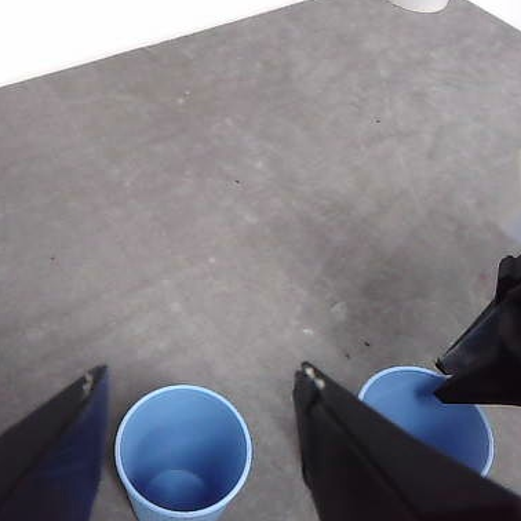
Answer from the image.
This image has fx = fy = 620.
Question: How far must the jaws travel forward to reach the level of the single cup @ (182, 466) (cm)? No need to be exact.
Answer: 28

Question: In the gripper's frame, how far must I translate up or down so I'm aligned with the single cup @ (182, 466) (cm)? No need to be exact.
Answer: down 25

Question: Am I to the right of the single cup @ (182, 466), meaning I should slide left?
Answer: yes

